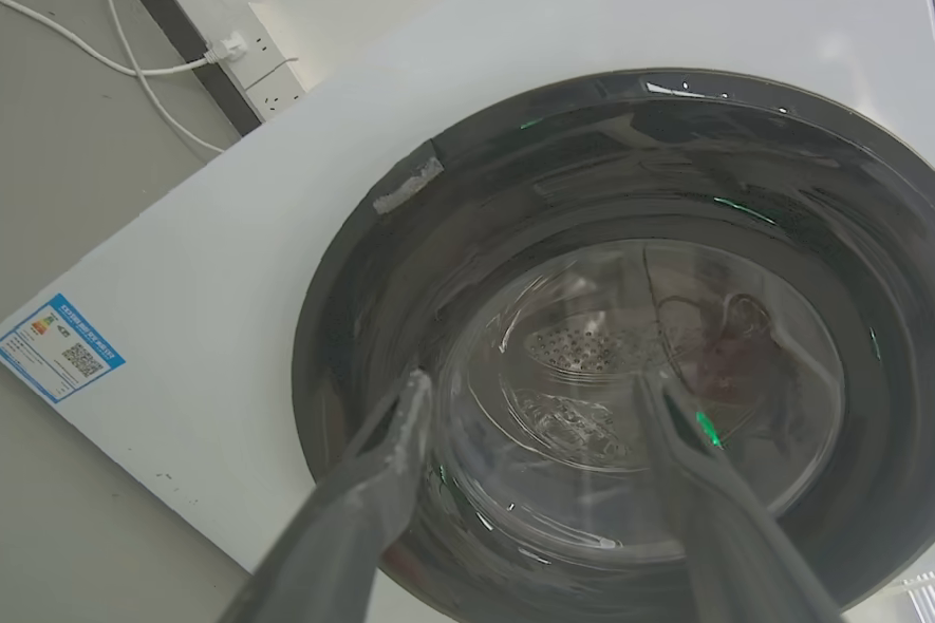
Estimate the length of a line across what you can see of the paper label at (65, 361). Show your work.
Actual size: about 6.9 cm
Edge pixels: (26, 320), (87, 384)
Size in pixels = sqrt((87 - 26)^2 + (384 - 320)^2) = 88 px
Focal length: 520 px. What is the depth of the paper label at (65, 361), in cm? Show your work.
Depth = focal length * actual size / size in pixels = 520 * 6.9 / 88 = 40.8 cm
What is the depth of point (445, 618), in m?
0.584
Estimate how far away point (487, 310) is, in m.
0.369
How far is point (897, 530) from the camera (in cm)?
39.5
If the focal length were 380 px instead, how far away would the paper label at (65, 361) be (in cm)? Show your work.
Depth = focal length * actual size / size in pixels = 380 * 6.9 / 88 = 29.8 cm
